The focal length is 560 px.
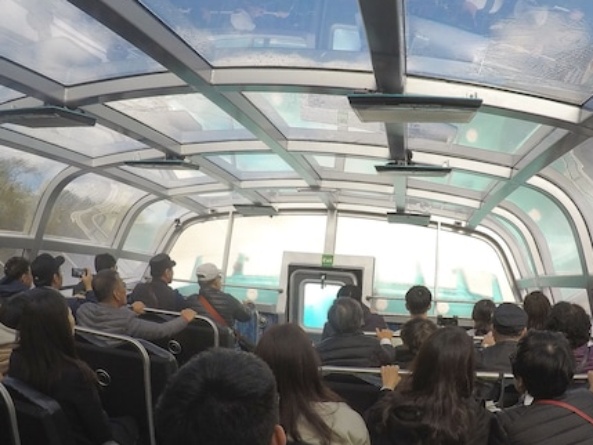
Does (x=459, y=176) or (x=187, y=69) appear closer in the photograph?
(x=187, y=69)

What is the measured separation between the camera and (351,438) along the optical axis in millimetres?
2743

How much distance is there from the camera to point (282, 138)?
8.30m

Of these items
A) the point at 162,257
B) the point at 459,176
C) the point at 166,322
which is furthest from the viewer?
the point at 459,176

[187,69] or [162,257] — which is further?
[162,257]

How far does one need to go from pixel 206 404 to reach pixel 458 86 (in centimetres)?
449

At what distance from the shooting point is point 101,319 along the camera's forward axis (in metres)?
5.25

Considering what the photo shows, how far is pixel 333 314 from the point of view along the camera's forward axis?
4857mm

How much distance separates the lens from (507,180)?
8640mm

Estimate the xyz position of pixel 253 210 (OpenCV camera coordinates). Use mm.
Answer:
(-1035, -297, 14102)

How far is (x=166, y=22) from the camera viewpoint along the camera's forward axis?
460 cm

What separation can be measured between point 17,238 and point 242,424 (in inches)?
418

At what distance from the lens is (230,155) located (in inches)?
389

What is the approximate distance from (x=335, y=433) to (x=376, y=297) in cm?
942

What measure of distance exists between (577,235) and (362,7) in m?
6.91

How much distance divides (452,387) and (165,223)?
13.9 metres

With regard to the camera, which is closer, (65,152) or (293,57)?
(293,57)

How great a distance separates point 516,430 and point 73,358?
2538mm

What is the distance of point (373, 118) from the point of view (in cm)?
503

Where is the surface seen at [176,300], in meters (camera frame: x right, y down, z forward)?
(-1.51, 0.99, 7.25)

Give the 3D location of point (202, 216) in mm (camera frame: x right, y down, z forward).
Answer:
(-2600, -178, 15973)

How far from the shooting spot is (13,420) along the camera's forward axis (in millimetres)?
2896

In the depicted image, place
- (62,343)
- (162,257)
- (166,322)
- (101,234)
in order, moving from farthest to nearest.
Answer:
(101,234) → (162,257) → (166,322) → (62,343)
